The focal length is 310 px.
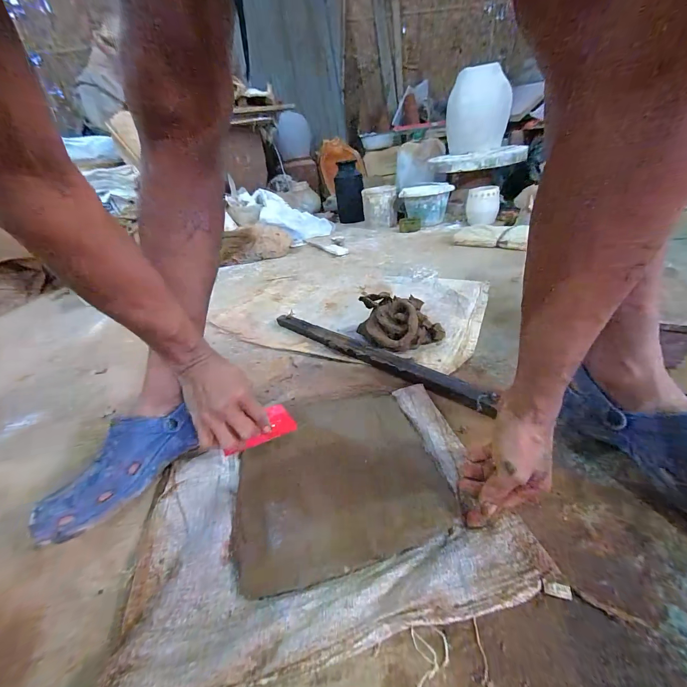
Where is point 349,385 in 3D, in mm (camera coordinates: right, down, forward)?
(11, 79, 586)

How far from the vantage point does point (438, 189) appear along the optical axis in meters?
1.445

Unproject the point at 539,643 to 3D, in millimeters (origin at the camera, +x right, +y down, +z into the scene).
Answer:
(167, 256, 268)

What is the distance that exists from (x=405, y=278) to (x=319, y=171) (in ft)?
5.470

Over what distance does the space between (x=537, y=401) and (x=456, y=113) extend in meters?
1.657

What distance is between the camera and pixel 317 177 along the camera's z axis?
2.198 meters

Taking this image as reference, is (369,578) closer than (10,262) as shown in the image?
Yes

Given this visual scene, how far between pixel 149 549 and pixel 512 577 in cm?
39.4

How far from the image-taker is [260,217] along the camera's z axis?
152.8 centimetres

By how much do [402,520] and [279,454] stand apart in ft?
0.651

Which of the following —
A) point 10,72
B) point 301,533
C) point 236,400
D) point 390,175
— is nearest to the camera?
point 10,72

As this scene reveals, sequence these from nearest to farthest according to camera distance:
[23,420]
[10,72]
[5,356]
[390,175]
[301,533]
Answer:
[10,72] → [301,533] → [23,420] → [5,356] → [390,175]

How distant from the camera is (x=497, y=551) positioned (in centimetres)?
32.1

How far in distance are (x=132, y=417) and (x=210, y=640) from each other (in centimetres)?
28.1

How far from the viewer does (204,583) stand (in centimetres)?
33.0

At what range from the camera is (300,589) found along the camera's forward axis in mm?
321

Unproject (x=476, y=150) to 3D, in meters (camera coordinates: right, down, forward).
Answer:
(0.609, -0.886, 1.443)

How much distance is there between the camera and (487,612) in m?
0.286

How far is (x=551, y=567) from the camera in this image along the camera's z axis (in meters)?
0.305

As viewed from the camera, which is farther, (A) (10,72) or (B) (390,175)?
(B) (390,175)

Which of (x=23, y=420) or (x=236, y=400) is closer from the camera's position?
(x=236, y=400)

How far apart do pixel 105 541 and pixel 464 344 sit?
0.650m

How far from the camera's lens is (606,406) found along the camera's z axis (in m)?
0.382
